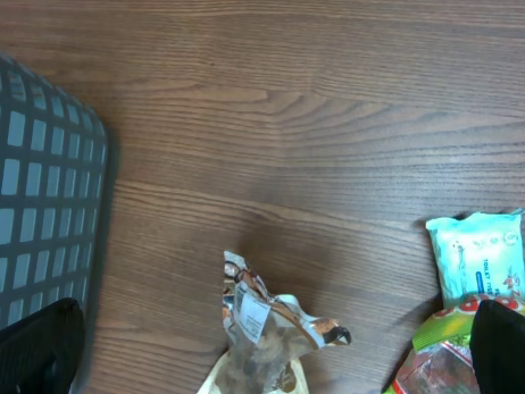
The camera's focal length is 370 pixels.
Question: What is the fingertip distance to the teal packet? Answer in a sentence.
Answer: The fingertips are 293 mm from the teal packet.

